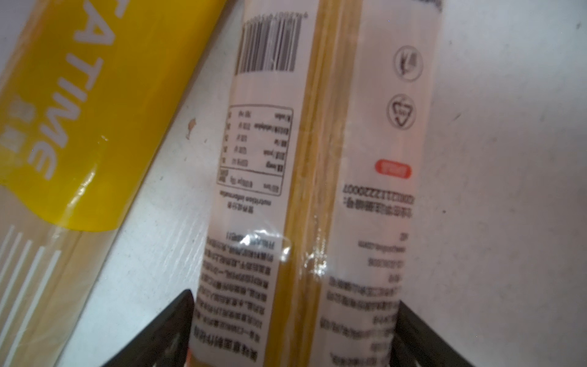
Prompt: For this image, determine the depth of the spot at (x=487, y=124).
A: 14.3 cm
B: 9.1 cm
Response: B

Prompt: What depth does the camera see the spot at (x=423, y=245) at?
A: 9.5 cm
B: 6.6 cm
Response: A

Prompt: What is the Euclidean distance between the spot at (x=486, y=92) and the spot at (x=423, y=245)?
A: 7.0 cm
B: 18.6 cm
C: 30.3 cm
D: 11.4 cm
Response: A

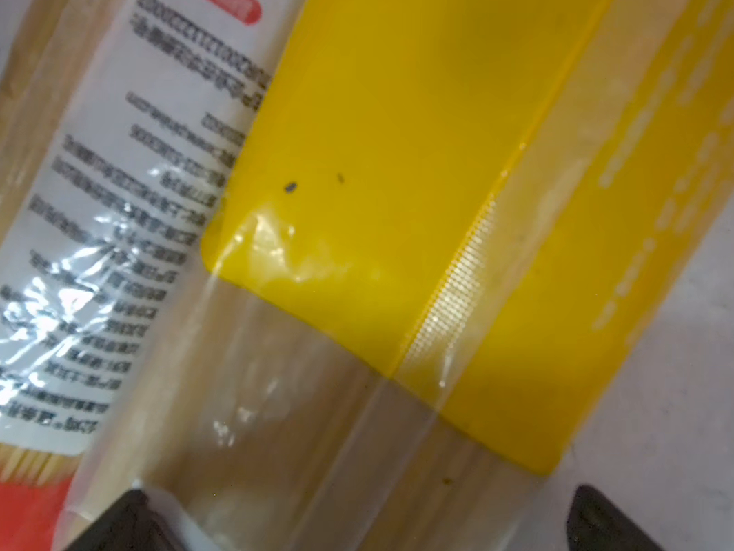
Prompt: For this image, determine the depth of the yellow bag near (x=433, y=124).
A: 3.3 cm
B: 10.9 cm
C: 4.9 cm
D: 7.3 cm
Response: D

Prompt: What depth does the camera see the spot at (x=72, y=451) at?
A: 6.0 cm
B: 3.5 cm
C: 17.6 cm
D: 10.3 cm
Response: D

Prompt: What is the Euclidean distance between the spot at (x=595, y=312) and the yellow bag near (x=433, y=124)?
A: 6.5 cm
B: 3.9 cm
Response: B

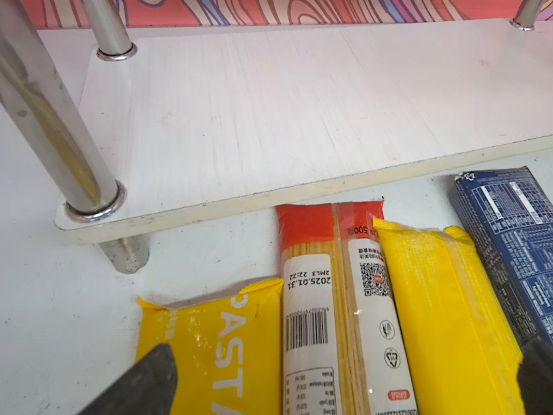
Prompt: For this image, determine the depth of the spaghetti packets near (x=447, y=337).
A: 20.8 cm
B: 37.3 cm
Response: A

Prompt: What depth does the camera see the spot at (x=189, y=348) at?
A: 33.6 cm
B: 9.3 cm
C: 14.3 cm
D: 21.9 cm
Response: D

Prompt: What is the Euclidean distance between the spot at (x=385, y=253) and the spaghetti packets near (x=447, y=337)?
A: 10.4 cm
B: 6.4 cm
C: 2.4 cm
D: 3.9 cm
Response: B

